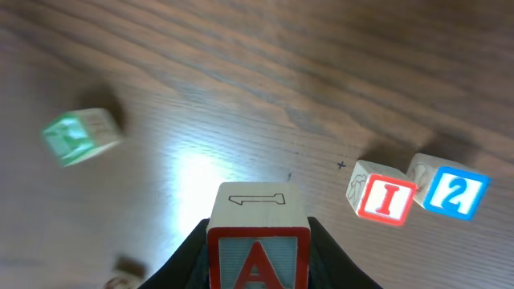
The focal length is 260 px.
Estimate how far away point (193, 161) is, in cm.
20.3
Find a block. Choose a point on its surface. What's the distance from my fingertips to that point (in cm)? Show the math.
Where the fingertips would meet: at (254, 239), depth ≈ 9.5 cm
Block: at (258, 228), depth ≈ 7.4 cm
Forward = object depth - fingertip depth = 7.4 - 9.5 = -2.1 cm
Right of the fingertips ≈ 0.1 cm
Down from the fingertips ≈ -1.1 cm
Straight-line distance = sqrt(forward^2 + right^2 + down^2) = sqrt((-2.1)^2 + 0.1^2 + (-1.1)^2) = 2.4 cm
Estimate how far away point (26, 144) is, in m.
0.216
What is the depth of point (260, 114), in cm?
18.9
